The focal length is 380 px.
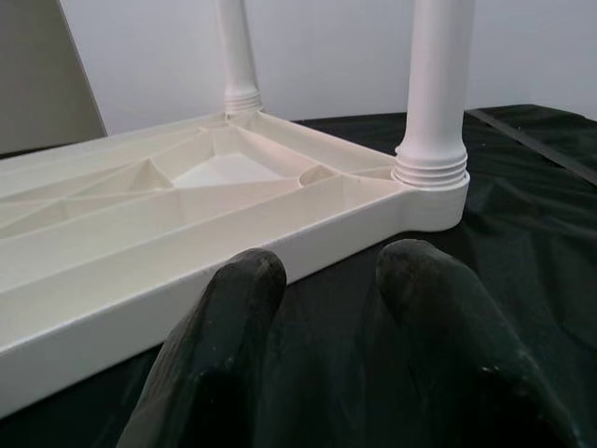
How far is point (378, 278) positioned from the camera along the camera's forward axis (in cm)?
10.0

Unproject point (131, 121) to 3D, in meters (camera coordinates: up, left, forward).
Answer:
(0.144, 0.248, 0.562)

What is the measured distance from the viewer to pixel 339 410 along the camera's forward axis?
0.16 metres

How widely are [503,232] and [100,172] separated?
36.7 cm

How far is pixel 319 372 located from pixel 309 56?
1.413ft

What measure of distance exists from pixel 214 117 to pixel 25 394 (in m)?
0.39

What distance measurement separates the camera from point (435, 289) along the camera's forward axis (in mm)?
73

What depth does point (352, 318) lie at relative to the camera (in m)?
0.20

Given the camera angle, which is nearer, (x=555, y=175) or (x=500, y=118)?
(x=555, y=175)

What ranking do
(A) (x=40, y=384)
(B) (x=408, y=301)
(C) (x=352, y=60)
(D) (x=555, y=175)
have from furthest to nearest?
(C) (x=352, y=60)
(D) (x=555, y=175)
(A) (x=40, y=384)
(B) (x=408, y=301)

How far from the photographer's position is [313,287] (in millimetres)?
230

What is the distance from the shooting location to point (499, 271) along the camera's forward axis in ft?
0.77

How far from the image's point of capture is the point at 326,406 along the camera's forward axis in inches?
6.23

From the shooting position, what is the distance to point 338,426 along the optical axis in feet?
0.49

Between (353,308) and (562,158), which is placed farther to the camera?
(562,158)

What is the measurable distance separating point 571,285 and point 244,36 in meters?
0.45

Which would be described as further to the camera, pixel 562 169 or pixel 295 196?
pixel 562 169

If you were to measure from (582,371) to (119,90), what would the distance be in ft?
1.95

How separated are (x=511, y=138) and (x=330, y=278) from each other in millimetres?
352

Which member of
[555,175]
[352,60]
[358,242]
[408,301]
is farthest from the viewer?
[352,60]

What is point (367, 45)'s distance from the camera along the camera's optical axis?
48.9cm

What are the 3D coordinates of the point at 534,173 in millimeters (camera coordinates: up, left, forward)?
(43, -230, 362)

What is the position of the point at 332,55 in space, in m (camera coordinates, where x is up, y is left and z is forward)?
(0.214, -0.047, 0.496)
